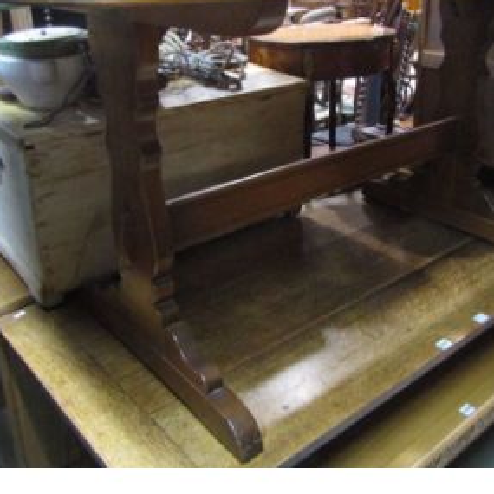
The distance from the camera to the spot at pixel [269, 288] is 2.17 m.
The camera is separated from the wooden table leg near [153, 234] by 1.80 m.
As for the vase shaped table leg near [461, 163] and the wooden crate near [77, 169], the farther away is the vase shaped table leg.
The distance of the vase shaped table leg near [461, 163] from the wooden table leg near [153, 234] is about 0.98 m.
From where the picture was taken, the cream ceramic bowl is about 2.00 m away.
Along the camera's viewing axis, the spot at pixel [387, 155] is 2.35 m out.
The spot at pixel [439, 305] appears at a camera distance of 2.12 m.
The distance from the camera to the spot at pixel [295, 432] comes out to 1.75 m.
